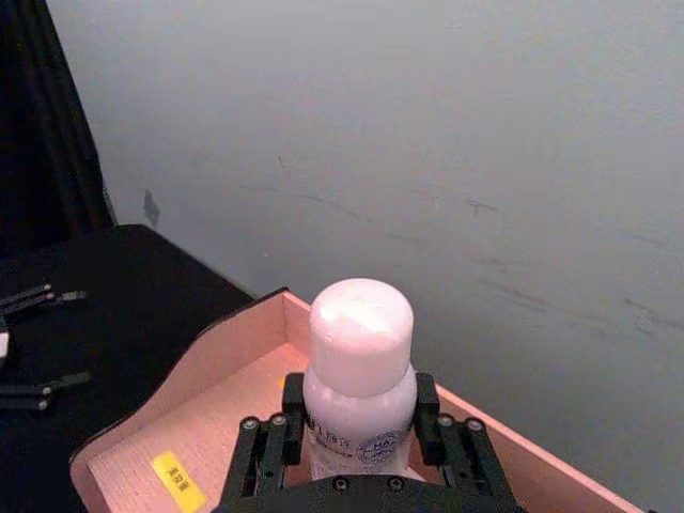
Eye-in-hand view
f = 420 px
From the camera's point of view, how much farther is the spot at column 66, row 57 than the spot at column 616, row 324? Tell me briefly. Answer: Depth difference is 50.2 cm.
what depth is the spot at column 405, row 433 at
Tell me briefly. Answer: Looks like 14.5 cm.
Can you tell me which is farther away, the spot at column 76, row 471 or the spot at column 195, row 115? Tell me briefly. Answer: The more distant is the spot at column 195, row 115.
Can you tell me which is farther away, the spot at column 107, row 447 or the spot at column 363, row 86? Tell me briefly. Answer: The spot at column 363, row 86 is more distant.
